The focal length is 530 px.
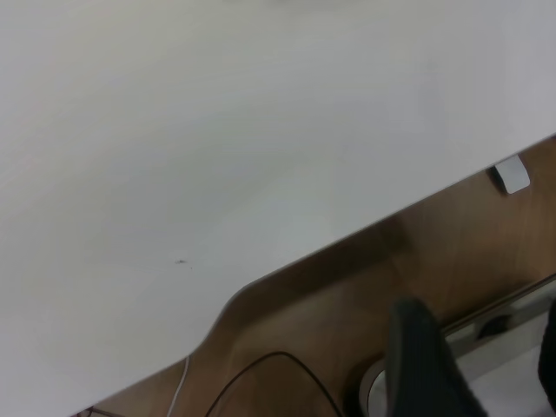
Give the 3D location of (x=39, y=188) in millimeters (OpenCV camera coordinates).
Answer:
(-189, -19, 416)

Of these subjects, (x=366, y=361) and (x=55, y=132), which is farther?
(x=366, y=361)

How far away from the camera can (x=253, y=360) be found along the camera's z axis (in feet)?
4.09

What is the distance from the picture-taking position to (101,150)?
1.382 ft

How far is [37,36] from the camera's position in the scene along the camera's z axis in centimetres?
43.2

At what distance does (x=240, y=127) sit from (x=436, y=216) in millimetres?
952

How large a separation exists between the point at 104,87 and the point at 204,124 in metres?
0.08

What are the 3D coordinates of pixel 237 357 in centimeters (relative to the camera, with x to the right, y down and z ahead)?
(-10.8, 33.5, 124.4)

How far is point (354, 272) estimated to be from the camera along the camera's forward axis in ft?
4.18

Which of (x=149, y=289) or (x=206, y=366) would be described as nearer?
(x=149, y=289)

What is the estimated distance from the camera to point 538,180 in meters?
1.30

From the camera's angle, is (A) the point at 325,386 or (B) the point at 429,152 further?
(A) the point at 325,386

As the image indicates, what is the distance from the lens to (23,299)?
414 mm

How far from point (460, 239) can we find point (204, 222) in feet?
3.24

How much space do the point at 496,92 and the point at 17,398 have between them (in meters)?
0.46

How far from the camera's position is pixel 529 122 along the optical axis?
45.5cm

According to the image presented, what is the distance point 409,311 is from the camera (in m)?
0.12
